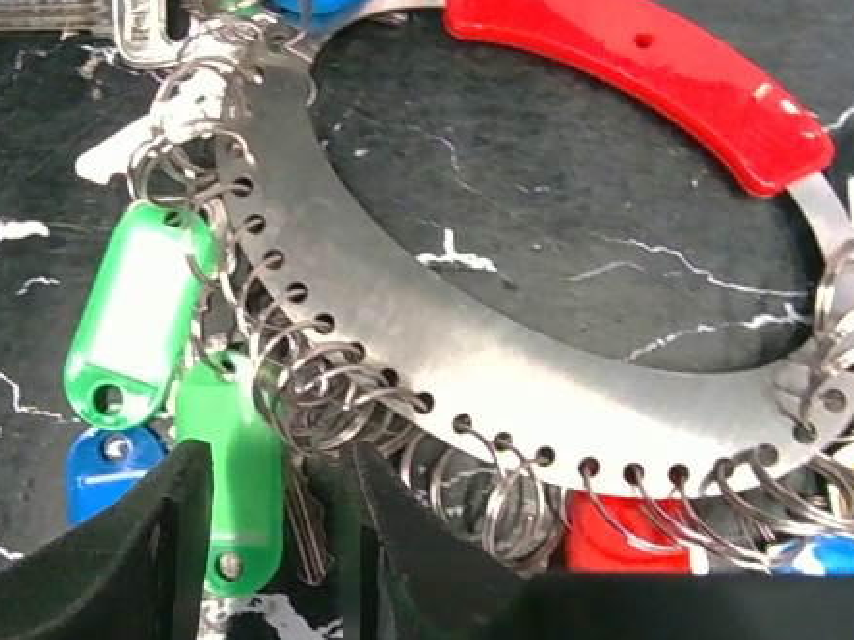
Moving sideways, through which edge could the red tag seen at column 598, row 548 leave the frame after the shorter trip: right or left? Right.
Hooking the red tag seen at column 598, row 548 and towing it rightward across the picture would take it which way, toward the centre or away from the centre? Away from the centre.
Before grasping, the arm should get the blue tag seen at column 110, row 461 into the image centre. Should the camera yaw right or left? Left.
